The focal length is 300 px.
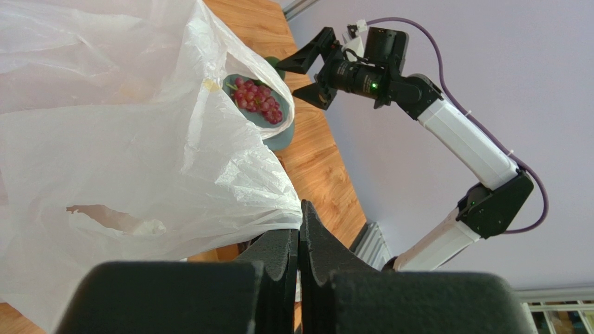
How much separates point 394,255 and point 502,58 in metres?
0.633

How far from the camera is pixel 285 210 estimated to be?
12.2 cm

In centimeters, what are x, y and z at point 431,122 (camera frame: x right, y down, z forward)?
(22.0, -8.1, 50.5)

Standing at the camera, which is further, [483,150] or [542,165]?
[542,165]

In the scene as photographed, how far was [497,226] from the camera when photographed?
50.5 cm

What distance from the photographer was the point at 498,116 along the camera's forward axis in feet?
2.465

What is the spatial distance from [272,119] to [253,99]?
73mm

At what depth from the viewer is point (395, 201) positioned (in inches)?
36.68

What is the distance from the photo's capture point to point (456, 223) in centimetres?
55.4

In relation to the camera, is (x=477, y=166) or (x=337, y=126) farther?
(x=337, y=126)

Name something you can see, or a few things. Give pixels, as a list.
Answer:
- thin white translucent plastic bag (139, 160)

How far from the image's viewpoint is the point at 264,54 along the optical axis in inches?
28.62

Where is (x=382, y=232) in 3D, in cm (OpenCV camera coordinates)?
(26.3, 20.2, 98.0)

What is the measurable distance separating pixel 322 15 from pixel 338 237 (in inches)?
25.16

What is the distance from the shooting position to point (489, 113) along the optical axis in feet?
2.490

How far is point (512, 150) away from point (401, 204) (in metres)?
0.324

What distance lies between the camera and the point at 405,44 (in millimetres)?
498

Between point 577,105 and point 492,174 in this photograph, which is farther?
point 577,105
